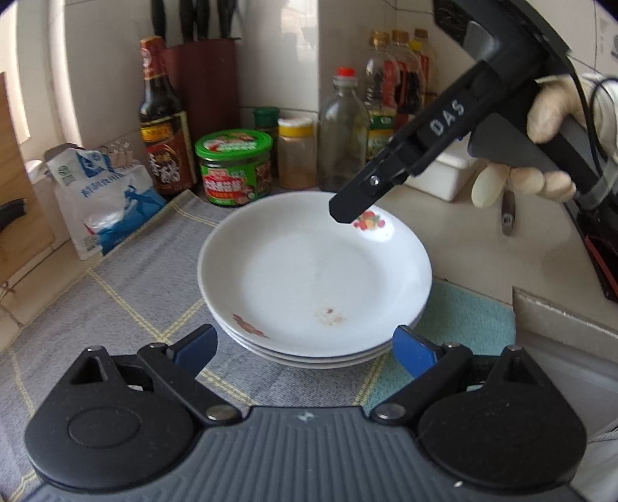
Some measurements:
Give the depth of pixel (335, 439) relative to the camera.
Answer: The camera is 0.050 meters from pixel (335, 439).
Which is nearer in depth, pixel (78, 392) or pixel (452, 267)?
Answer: Pixel (78, 392), by the look of it.
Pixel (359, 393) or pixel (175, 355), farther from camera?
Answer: pixel (359, 393)
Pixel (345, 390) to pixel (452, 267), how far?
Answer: They're about 0.180 meters apart.
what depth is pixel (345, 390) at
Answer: Pixel (345, 390) sits about 0.183 meters away.
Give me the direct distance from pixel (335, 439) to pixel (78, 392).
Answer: About 0.065 meters.
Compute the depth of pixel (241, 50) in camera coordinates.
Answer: The depth is 0.367 meters.
